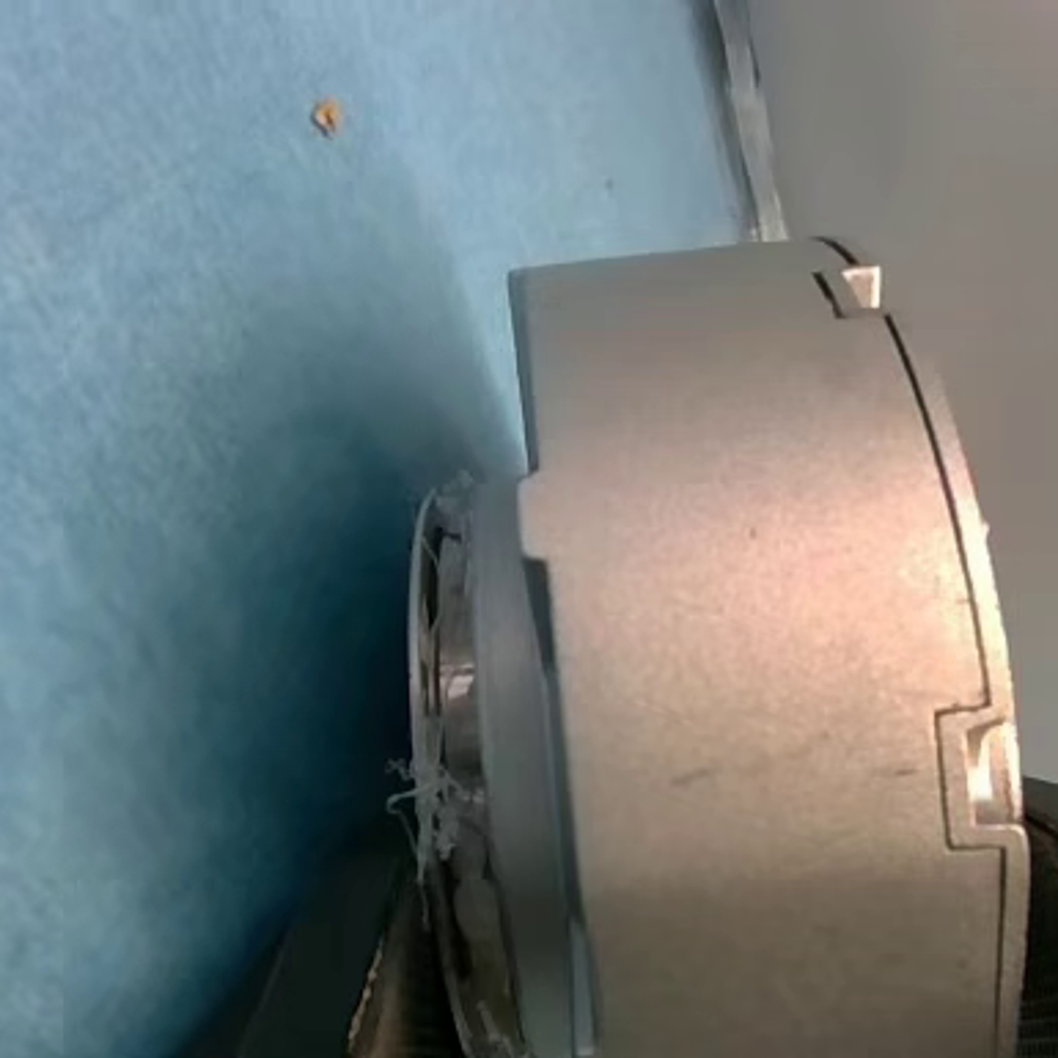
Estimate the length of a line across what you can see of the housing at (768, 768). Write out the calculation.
True size ≈ 4.3 cm
Edges: (417, 803), (1016, 744)
Size in the image = √((1016 - 417)² + (803 - 744)²) = 602 px
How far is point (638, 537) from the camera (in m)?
0.073
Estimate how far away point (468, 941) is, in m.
0.081
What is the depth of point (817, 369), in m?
0.081
